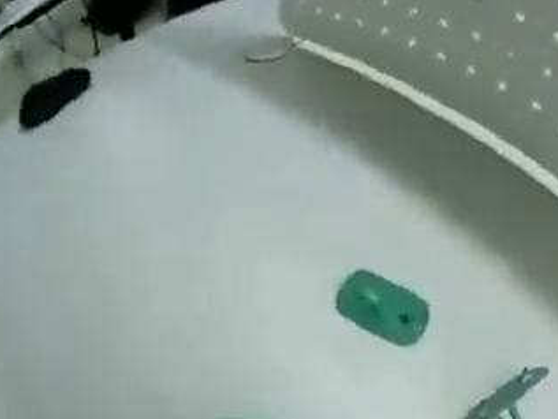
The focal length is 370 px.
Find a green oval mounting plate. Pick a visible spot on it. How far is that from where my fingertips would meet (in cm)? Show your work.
Where the fingertips would meet: at (308, 415), depth ≈ 12.8 cm
Green oval mounting plate: at (382, 305), depth ≈ 16.6 cm
Ahead = object depth − fingertip depth = 16.6 − 12.8 = 3.8 cm
Right of the fingertips ≈ 3.7 cm
Down from the fingertips ≈ -3.6 cm
Straight-line distance = √(ahead² + right² + down²) = √(3.8² + 3.7² + (-3.6)²) = 6.4 cm
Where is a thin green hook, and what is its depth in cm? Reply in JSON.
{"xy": [511, 409], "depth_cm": 12.8}
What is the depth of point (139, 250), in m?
0.215
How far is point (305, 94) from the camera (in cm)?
28.3
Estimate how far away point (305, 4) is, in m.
0.286
